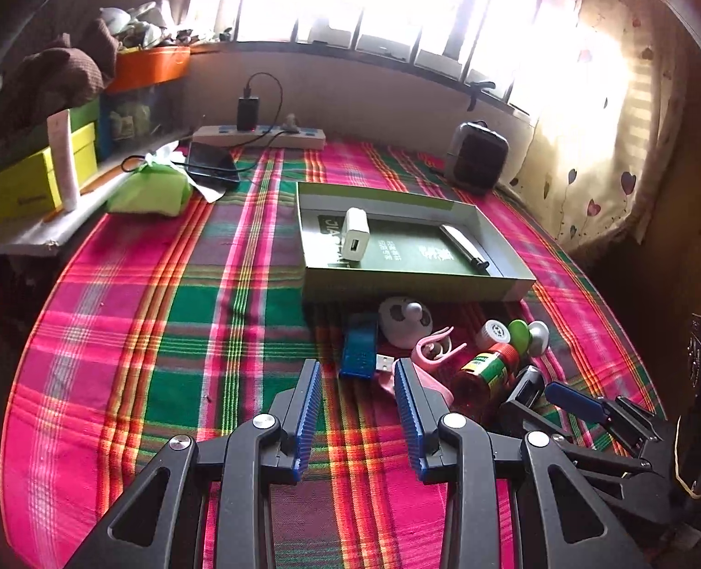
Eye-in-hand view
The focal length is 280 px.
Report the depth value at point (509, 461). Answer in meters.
I'd say 0.058 m.
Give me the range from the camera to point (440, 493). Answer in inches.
Point (440, 493) sits about 5.0 in away.
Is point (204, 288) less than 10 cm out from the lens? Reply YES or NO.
NO
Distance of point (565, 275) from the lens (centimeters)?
I'd say 36.4 cm.
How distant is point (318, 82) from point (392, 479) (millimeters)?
692 mm or so.
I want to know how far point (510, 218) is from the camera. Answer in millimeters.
It's about 467 mm away.
